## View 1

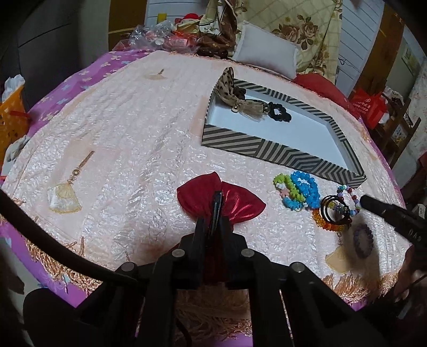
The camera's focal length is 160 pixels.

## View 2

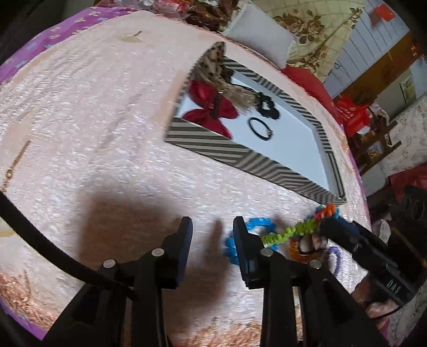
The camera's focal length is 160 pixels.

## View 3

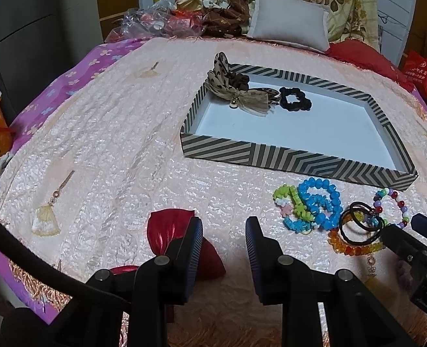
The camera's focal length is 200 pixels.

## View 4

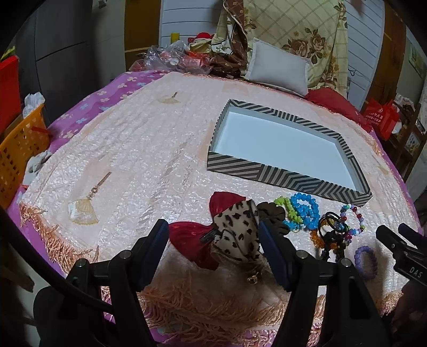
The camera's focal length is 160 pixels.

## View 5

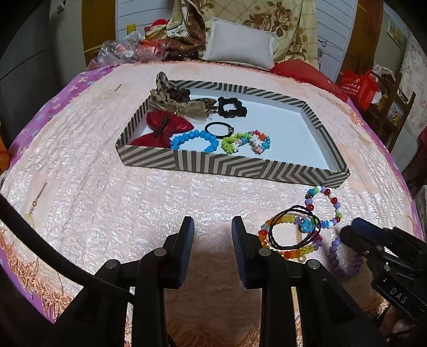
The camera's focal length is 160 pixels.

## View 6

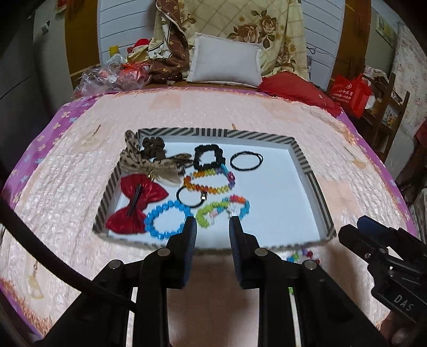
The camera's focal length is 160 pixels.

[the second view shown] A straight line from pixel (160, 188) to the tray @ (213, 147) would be 2.5 inches long.
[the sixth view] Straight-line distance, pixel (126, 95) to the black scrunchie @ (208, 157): 19.8 inches.
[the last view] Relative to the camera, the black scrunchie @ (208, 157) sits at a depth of 11.9 inches.
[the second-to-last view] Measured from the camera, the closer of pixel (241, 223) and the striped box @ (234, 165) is pixel (241, 223).
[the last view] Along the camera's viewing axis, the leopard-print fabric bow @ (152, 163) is 10.3 inches out.
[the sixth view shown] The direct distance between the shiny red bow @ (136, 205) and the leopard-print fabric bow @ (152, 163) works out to 3.2 inches.
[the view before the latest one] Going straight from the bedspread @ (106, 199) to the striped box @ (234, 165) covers 6.2 inches.
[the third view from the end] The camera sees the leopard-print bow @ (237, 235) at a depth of 5.7 inches.
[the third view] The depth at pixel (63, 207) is 7.5 inches.
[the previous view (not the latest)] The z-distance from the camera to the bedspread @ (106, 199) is 6.5 inches.
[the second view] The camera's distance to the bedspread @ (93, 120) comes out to 5.0 inches.
